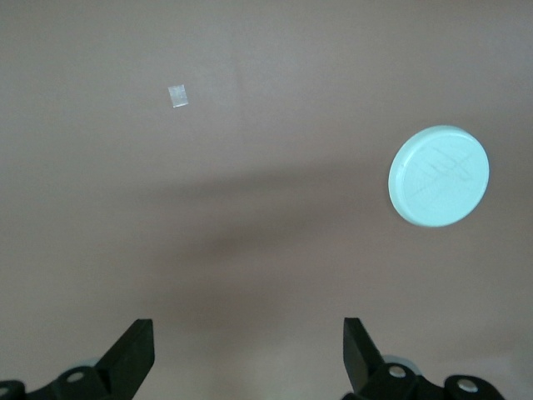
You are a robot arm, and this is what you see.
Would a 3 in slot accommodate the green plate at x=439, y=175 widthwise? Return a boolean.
false
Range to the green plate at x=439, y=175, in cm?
56 cm
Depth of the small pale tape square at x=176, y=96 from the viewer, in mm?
498 mm
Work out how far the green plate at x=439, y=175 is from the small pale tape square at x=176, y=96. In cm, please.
46 cm
